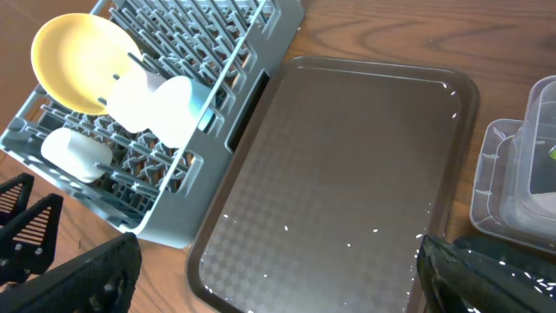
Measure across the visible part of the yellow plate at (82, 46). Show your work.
True size ≈ 17.5 cm
Opposite edges: (55, 99), (106, 20)
Size in pixels = √((106 - 55)² + (99 - 20)²) = 94 px
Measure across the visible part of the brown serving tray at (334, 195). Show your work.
True size ≈ 30.0 cm
Opposite edges: (231, 162), (446, 220)
Size in pixels = √((446 - 231)² + (220 - 162)²) = 223 px
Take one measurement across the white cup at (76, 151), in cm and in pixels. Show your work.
True size ≈ 6.5 cm
Opposite edges: (67, 171), (85, 136)
Size in pixels = √((85 - 67)² + (171 - 136)²) = 39 px
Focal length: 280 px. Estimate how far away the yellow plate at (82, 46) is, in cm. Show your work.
Depth = focal length · true size / size in pixels = 280 · 17.5 / 94 = 52.1 cm
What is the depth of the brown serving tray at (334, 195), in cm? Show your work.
Depth = focal length · true size / size in pixels = 280 · 30.0 / 223 = 37.7 cm
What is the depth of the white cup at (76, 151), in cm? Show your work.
Depth = focal length · true size / size in pixels = 280 · 6.5 / 39 = 46.7 cm
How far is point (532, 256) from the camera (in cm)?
27.9
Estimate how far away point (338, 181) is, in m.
0.384
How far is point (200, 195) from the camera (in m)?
0.421
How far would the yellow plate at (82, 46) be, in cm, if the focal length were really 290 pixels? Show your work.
Depth = focal length · true size / size in pixels = 290 · 17.5 / 94 = 54.0 cm
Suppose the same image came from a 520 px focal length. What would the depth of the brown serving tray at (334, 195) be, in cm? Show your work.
Depth = focal length · true size / size in pixels = 520 · 30.0 / 223 = 70.0 cm
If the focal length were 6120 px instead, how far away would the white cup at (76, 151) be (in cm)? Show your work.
Depth = focal length · true size / size in pixels = 6120 · 6.5 / 39 = 1020.0 cm
